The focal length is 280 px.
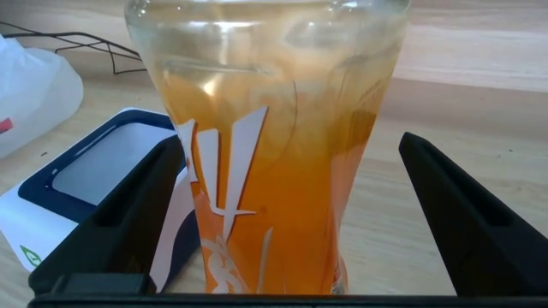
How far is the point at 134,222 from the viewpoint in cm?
7.9

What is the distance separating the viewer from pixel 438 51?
1.280 ft

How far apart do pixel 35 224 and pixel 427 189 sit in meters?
0.186

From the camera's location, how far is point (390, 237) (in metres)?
0.208

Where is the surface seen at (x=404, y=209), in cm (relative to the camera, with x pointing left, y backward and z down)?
(-11.0, -23.2, 4.6)

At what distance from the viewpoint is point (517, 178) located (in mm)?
255

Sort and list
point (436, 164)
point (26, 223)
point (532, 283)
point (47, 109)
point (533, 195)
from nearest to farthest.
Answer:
point (532, 283)
point (436, 164)
point (26, 223)
point (533, 195)
point (47, 109)

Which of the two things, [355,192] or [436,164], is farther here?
[355,192]

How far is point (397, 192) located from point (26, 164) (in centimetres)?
35.7

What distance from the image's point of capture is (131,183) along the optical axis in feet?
0.296

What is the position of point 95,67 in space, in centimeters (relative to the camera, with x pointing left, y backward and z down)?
(32.2, -50.6, -15.9)

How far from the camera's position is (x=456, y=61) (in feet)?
1.274

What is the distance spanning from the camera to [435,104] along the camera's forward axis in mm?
356

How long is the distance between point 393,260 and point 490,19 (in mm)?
349

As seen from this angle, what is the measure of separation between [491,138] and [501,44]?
15.2 centimetres

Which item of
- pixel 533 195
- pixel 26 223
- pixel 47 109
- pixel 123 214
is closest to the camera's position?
pixel 123 214

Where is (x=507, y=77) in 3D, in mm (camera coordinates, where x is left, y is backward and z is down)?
(-320, -376, -104)

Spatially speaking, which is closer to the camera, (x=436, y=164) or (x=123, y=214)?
(x=123, y=214)

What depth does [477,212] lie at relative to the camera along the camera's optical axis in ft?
0.266

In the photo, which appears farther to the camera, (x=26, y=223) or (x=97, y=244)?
(x=26, y=223)

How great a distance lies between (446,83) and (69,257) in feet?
1.557

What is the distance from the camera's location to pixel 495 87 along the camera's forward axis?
0.386 m

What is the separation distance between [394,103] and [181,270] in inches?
12.41
